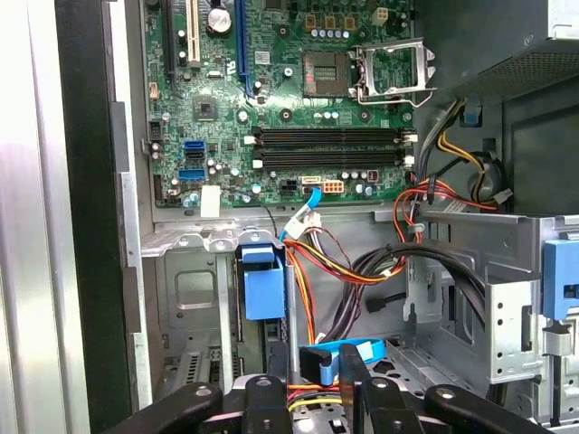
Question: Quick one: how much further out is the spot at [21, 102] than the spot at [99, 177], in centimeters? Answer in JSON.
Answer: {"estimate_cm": 14.8}

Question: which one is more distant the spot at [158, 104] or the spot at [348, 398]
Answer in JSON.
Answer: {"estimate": "spot at [158, 104]"}

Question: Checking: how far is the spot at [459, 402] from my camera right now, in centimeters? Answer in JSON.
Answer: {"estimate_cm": 10.0}

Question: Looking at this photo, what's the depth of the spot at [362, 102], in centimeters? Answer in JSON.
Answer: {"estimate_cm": 33.5}

